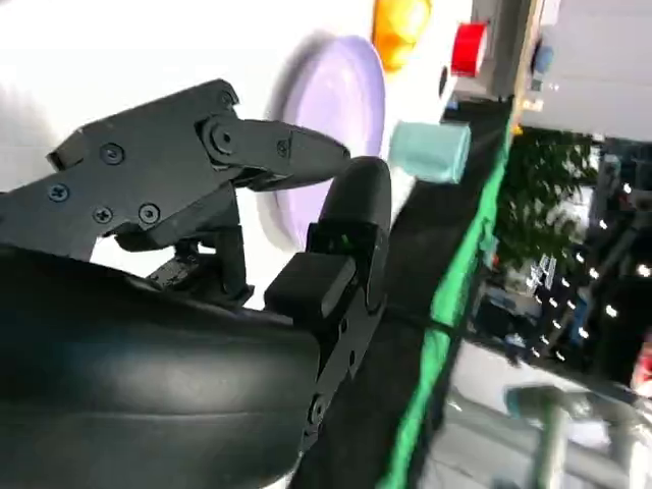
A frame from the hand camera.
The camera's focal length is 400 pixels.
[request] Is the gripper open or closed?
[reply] The gripper appears to be closed, with its fingertips together or nearly so.
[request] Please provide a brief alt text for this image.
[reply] A black robotic gripper is positioned above a white surface holding several colourful items.
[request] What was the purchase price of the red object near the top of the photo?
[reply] The photo cannot show that.
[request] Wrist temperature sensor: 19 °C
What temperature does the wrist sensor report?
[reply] 19 °C
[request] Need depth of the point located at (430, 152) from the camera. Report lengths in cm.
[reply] 53.1 cm
